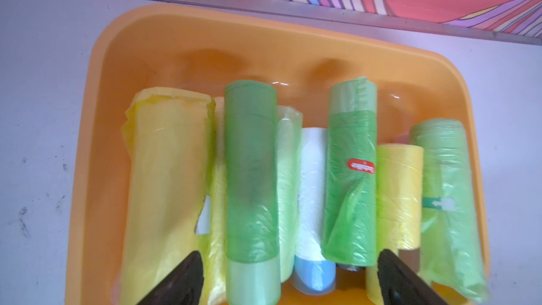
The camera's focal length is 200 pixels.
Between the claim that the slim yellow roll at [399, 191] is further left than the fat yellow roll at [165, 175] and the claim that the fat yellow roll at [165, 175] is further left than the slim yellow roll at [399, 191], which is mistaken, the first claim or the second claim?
the first claim
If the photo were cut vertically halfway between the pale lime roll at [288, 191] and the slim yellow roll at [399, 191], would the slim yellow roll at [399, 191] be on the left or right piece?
right
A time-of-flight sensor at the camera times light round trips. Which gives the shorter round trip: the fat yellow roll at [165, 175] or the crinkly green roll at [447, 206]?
the fat yellow roll
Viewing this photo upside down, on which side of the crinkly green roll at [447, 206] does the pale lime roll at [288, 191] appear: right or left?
right
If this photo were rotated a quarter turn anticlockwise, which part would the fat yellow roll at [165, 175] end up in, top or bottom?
bottom
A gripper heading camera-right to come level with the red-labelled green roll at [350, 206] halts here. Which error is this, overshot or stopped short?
stopped short
